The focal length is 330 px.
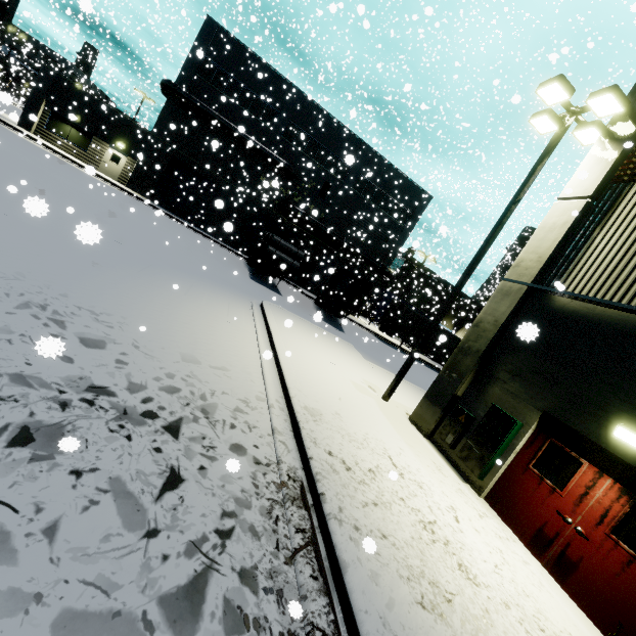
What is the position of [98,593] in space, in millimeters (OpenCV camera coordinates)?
(-1538, 1932, 2285)

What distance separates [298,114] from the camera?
29409 mm

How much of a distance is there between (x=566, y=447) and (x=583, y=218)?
5.61 metres

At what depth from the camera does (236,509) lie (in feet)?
11.8

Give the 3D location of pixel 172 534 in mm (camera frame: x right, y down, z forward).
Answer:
(-1324, 1965, 2961)

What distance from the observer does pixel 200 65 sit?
88.4 feet

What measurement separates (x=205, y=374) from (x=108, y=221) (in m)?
11.0

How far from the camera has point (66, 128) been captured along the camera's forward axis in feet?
85.6

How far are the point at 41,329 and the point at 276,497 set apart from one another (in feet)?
13.2

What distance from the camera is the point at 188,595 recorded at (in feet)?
8.48

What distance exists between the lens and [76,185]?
16.9m

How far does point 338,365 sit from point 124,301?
6762mm

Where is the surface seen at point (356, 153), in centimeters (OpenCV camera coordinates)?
(367, -1573, 3149)

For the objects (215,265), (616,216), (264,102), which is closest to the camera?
(616,216)

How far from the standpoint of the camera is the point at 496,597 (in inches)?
167

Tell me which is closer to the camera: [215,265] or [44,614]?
[44,614]

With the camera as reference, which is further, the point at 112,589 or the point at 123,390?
the point at 123,390

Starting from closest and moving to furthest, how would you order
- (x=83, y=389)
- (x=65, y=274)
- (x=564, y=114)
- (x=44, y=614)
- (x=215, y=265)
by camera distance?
(x=44, y=614), (x=83, y=389), (x=65, y=274), (x=564, y=114), (x=215, y=265)

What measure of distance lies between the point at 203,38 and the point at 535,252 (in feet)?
101

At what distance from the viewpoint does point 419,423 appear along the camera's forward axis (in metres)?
9.39

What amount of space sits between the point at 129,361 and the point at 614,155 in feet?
38.1

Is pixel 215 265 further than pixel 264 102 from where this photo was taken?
No

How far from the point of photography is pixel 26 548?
2.30 metres
